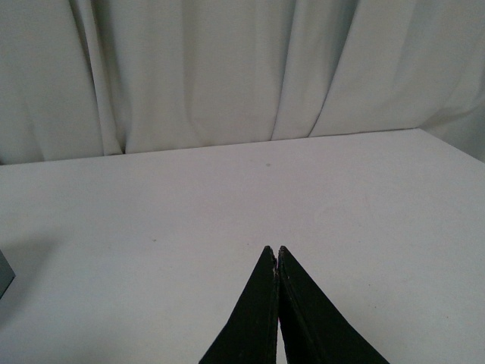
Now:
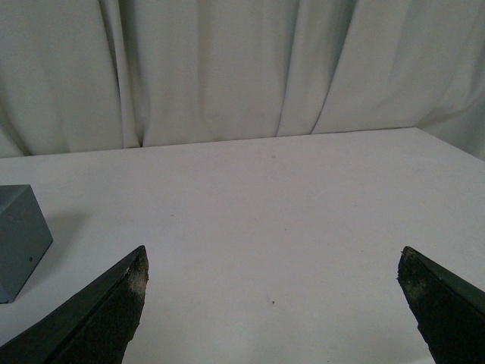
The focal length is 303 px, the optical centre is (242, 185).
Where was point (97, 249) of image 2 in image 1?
[66, 286]
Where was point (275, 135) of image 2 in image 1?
[270, 139]
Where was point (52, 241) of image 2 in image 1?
[14, 277]
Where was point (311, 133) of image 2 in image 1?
[308, 136]
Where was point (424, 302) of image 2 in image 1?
on the gripper
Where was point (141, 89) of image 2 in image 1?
[120, 91]
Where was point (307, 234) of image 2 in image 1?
[306, 264]
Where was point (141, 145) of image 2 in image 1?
[123, 152]
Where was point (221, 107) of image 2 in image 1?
[211, 110]
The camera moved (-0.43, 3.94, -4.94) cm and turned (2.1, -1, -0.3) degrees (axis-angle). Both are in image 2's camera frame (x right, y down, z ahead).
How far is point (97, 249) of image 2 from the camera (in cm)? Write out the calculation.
Match in image 1: (66, 286)
Lens distortion: small
Without the rotation = (66, 286) rotated by (-2.1, 1, 0.3) degrees = (70, 296)
Shift in y = 296 - 249 = 47 px
Pixels from centre = 296 - 185 = 111 px
Depth = (focal length * move down - pixels from centre * move ahead) / shift = (303 * 3.94 - 111 * (-4.94)) / 47 = (1193.82 - (-548.34)) / 47 = 1742.16 / 47 = 37.1 cm
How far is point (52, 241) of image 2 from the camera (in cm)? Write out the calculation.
Match in image 1: (14, 277)
Lens distortion: small
Without the rotation = (14, 277) rotated by (-2.1, 1, 0.3) degrees = (19, 287)
Shift in y = 287 - 241 = 46 px
Pixels from centre = 287 - 185 = 102 px
Depth = (focal length * move down - pixels from centre * move ahead) / shift = (303 * 3.94 - 102 * (-4.94)) / 46 = (1193.82 - (-503.88)) / 46 = 1697.7 / 46 = 36.9 cm
